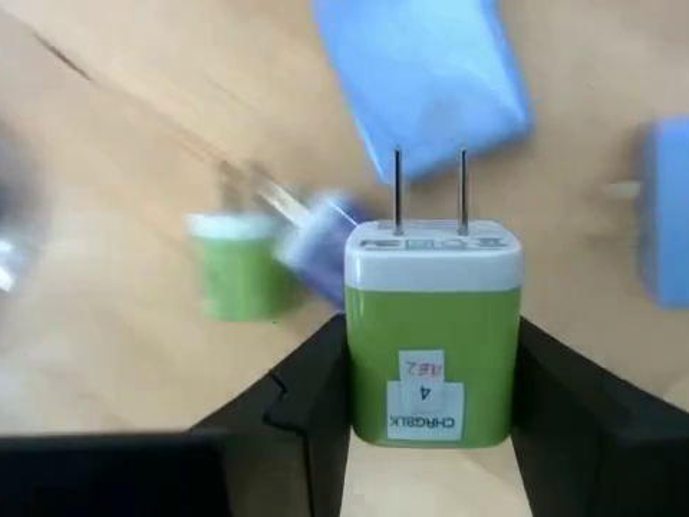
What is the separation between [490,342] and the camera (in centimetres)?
7.7

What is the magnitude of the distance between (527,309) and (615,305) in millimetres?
25

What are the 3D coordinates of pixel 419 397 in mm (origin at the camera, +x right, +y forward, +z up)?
(13, 81, -24)

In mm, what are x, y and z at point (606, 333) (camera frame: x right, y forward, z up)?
(77, 131, -22)

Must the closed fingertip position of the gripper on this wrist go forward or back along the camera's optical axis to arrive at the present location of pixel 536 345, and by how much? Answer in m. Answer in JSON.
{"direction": "back", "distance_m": 0.024}

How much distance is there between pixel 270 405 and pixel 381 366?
23 millimetres

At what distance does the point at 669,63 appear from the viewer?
0.112 meters

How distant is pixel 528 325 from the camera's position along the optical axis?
0.095 m

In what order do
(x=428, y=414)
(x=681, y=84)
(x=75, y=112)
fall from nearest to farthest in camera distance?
(x=428, y=414) < (x=681, y=84) < (x=75, y=112)

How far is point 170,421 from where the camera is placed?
0.210 meters

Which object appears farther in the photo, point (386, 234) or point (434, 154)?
point (434, 154)

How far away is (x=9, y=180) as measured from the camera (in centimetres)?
22.0

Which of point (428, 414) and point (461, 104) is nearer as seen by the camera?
point (428, 414)

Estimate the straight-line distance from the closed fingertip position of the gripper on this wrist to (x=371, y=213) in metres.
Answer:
0.057

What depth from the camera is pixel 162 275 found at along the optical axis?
0.640 ft

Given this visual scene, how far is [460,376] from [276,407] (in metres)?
0.032

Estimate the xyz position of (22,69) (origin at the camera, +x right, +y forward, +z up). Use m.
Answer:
(-0.133, 0.204, 0.078)

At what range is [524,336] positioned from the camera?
0.088m

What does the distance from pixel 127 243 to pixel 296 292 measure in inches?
3.14

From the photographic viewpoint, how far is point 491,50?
113 millimetres

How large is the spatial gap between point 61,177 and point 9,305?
7.6cm

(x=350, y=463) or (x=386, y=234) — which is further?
(x=350, y=463)

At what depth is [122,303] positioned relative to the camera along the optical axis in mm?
207

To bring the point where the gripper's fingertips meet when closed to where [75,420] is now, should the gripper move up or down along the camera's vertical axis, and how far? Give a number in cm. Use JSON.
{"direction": "down", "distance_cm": 6.0}

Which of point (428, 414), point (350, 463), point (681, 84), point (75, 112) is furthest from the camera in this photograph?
point (75, 112)

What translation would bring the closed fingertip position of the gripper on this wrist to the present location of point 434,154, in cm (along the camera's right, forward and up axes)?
(0.4, 1.5, 4.5)

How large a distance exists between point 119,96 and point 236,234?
82 mm
